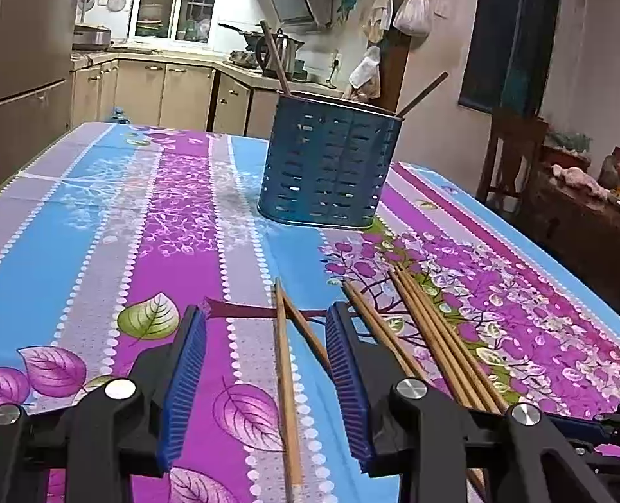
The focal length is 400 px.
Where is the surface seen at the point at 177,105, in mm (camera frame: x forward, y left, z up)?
(2890, 1056, 1166)

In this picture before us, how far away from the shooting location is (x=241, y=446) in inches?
7.54

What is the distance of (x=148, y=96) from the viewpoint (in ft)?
9.107

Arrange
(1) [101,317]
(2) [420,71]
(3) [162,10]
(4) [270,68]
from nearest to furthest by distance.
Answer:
(1) [101,317], (2) [420,71], (4) [270,68], (3) [162,10]

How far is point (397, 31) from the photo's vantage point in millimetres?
1482

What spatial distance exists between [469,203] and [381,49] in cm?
118.3

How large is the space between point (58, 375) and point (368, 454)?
0.658 ft

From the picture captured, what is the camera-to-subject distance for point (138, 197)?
419 mm

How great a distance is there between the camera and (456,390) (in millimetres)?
258

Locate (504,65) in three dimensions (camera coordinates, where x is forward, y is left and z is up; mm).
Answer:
(1846, -1125, 997)

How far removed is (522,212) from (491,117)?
1.804 feet

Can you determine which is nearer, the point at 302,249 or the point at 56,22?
the point at 302,249

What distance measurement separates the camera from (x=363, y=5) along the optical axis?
5.916ft

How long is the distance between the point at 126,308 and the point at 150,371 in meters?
0.200

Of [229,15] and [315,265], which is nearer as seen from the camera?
[315,265]

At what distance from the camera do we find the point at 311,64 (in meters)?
2.439

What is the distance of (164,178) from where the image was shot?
1.601 feet

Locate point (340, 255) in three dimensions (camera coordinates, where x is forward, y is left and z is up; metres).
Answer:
(0.413, -0.032, -0.004)

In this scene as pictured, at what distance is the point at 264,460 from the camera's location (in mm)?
188

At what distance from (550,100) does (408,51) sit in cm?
126.3

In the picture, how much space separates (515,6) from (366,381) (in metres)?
2.413

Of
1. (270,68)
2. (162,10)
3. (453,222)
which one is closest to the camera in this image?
(453,222)

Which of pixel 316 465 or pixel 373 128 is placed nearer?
pixel 316 465
